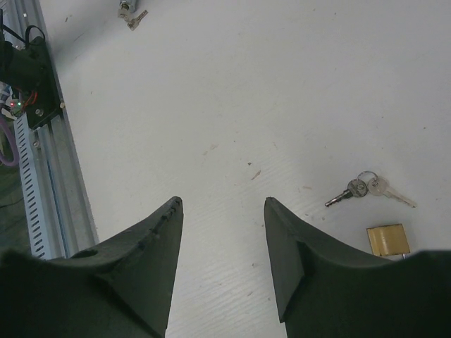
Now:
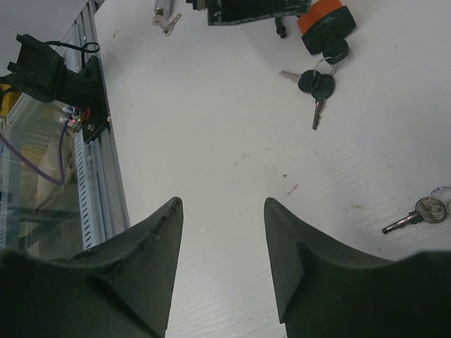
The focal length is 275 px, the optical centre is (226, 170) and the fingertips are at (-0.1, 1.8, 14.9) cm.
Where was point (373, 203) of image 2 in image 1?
[319, 185]
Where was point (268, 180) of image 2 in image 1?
[235, 167]
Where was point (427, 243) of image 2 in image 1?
[355, 212]
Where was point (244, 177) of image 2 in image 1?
[213, 165]
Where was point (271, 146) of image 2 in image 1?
[237, 139]
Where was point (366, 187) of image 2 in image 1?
[314, 173]
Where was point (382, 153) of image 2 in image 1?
[325, 147]
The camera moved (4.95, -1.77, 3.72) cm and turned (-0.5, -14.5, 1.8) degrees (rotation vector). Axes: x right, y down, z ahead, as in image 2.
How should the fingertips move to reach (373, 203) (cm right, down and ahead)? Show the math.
Match in image 1: (319, 185)
Lens distortion: small
With the camera's turn undone = (319, 185) rotated by (0.5, 14.5, -1.8) degrees = (406, 180)
Disparity in x = 406 - 373 = 33 px
Pixels from centre = 406 - 226 = 180 px
Depth = (focal length * move right - pixels from centre * move ahead) / disparity = (275 * 4.95 - 180 * 3.72) / 33 = (1361.25 - 669.6) / 33 = 691.65 / 33 = 21.0 cm
Right of the camera = (x - centre x) * depth / focal length = (373 - 226) * 21.0 / 275 = 11.2 cm
Down from the camera = (y - centre y) * depth / focal length = (203 - 170) * 21.0 / 275 = 2.5 cm
Offset = (right, down, depth) - fingertips = (11.2, 2.5, 21.0) - (-0.1, 1.8, 14.9) = (11.3, 0.7, 6.1) cm
Between the fingers? no
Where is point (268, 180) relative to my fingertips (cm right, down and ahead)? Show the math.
Match in image 1: (235, 167)
Lens distortion: small
With the camera's turn undone = (235, 167) rotated by (0.5, 14.5, -1.8) degrees = (307, 163)
Disparity in x = 307 - 268 = 39 px
Pixels from centre = 307 - 226 = 81 px
Depth = (focal length * move right - pixels from centre * move ahead) / disparity = (275 * 4.95 - 81 * 3.72) / 39 = (1361.25 - 301.32) / 39 = 1059.93 / 39 = 27.2 cm
Right of the camera = (x - centre x) * depth / focal length = (268 - 226) * 27.2 / 275 = 4.2 cm
Down from the camera = (y - centre y) * depth / focal length = (180 - 170) * 27.2 / 275 = 1.0 cm
Offset = (right, down, depth) - fingertips = (4.2, 1.0, 27.2) - (-0.1, 1.8, 14.9) = (4.3, -0.8, 12.3) cm
Between the fingers? no
